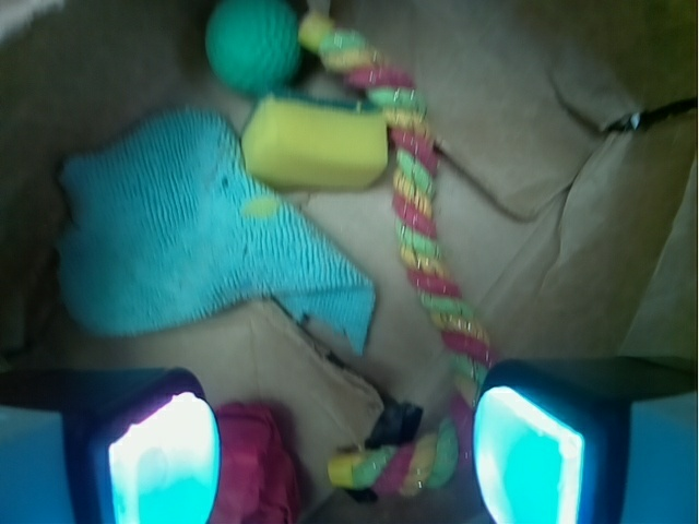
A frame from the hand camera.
Q: the camera and pixel 257,254 less than 7.4 in apart? Answer in JSON.
A: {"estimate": true}
Q: the camera and pixel 414,354 less than 10 in apart? Answer in JSON.
A: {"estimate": true}
Q: the camera and pixel 471,216 less than 4 in apart? Answer in JSON.
A: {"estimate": false}
Q: the camera and pixel 98,326 less than 4.3 in apart? Answer in JSON.
A: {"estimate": false}
Q: the camera and pixel 52,67 less than 8.5 in apart? Answer in JSON.
A: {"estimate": true}
Q: the camera and pixel 553,51 less than 3.6 in apart? Answer in JSON.
A: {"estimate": false}
Q: How much distance separates the camera from pixel 426,57 (inches)? Answer in JSON.
A: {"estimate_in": 6.3}
